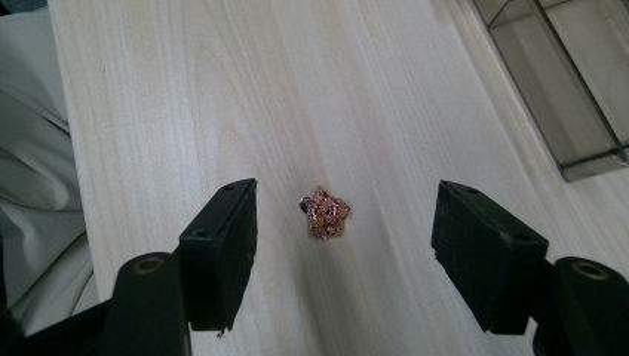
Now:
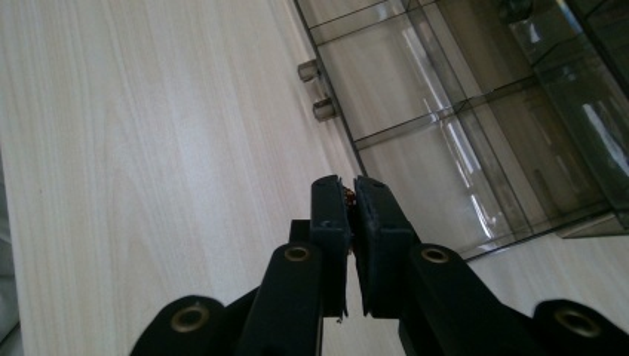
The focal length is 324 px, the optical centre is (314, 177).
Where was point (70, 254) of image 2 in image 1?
[144, 143]
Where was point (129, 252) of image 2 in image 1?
[220, 141]
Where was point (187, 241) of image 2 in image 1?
[294, 127]
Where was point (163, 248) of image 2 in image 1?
[264, 136]
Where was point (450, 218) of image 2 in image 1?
[620, 101]
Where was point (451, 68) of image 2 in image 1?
out of view
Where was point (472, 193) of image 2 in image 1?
out of view
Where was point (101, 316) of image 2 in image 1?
[188, 217]
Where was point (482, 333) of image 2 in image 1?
on the gripper
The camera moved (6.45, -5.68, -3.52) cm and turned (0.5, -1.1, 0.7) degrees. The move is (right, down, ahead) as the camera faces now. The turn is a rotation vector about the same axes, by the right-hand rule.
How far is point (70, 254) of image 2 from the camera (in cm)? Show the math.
Match in image 1: (144, 143)
Lens distortion: small
Without the rotation = (144, 143) rotated by (-0.5, 1.1, -0.7) degrees = (152, 148)
Disparity in y = 148 - 254 = -106 px
Pixels from centre = 148 - 177 = -29 px
Depth = (focal length · move down - pixels from centre · move ahead) / disparity = (324 · (-5.68) - (-29) · (-3.52)) / (-106) = (-1840.32 - 102.08) / (-106) = -1942.4 / (-106) = 18.3 cm
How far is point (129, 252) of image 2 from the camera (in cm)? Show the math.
Match in image 1: (220, 141)
Lens distortion: small
Without the rotation = (220, 141) rotated by (-0.5, 1.1, -0.7) degrees = (226, 145)
Disparity in y = 145 - 252 = -107 px
Pixels from centre = 145 - 177 = -32 px
Depth = (focal length · move down - pixels from centre · move ahead) / disparity = (324 · (-5.68) - (-32) · (-3.52)) / (-107) = (-1840.32 - 112.64) / (-107) = -1952.96 / (-107) = 18.3 cm
